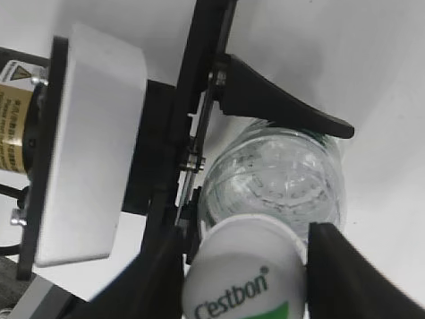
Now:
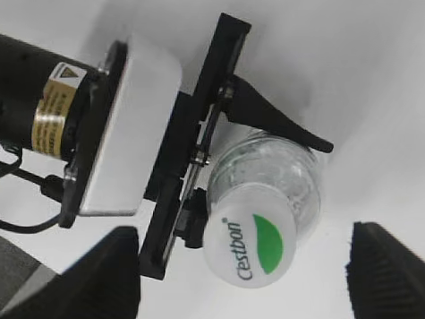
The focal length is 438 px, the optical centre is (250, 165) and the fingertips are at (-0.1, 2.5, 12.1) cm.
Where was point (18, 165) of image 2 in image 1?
out of view
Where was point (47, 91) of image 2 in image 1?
out of view
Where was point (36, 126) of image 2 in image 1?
out of view
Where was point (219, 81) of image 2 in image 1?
[208, 63]
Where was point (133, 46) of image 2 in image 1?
[74, 43]
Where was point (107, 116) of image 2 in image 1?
[53, 144]
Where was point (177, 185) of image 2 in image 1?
[169, 195]
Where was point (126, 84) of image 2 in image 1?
[70, 99]
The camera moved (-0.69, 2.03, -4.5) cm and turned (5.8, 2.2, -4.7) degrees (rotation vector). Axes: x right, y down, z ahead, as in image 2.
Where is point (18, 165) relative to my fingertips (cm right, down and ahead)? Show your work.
Match in image 1: out of view, so can't triangulate
Estimated depth ≈ 26.4 cm
Right of the camera ≈ -13.8 cm
Down from the camera ≈ 0.0 cm
Offset = (right, down, depth) - fingertips = (-13.8, 0.0, 26.4) - (-0.1, 2.5, 12.1) = (-13.7, -2.5, 14.3) cm
If I closed now, would that point be between the fingertips? no
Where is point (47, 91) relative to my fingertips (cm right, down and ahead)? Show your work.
Match in image 1: out of view, so can't triangulate
Estimated depth ≈ 23.0 cm
Right of the camera ≈ -10.5 cm
Down from the camera ≈ -3.8 cm
Offset = (right, down, depth) - fingertips = (-10.5, -3.8, 23.0) - (-0.1, 2.5, 12.1) = (-10.4, -6.3, 10.9) cm
If I closed now, would that point be between the fingertips? no
